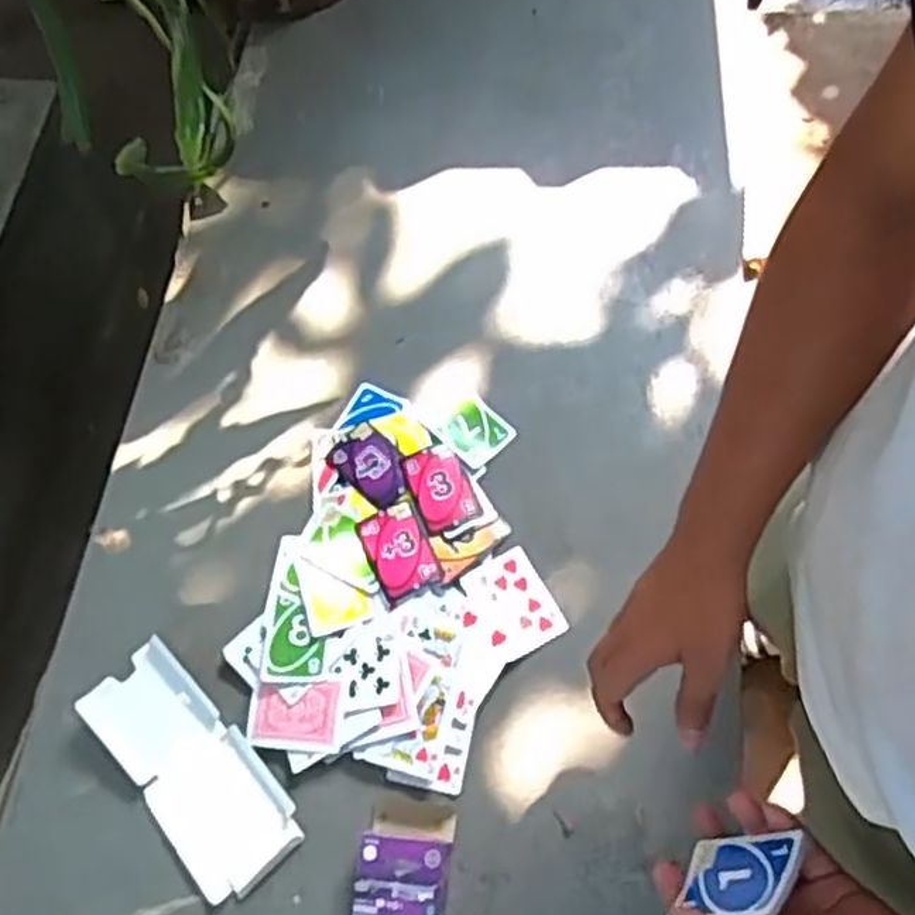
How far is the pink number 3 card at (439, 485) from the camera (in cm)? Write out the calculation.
Opposite edges: (427, 449), (458, 531)
True size ≈ 8.2 cm
Apparent size = √((458 − 427)² + (531 − 449)²) = 88 px
Focal length ≈ 920 px
Distance = focal length × true size ÷ apparent size = 920 × 8.2 ÷ 88 = 85.7 cm
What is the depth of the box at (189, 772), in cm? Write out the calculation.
Opposite edges: (106, 677), (262, 881)
True size ≈ 21.4 cm
Apparent size = √((262 − 106)² + (881 − 677)²) = 257 px
Distance = focal length × true size ÷ apparent size = 920 × 21.4 ÷ 257 = 76.6 cm
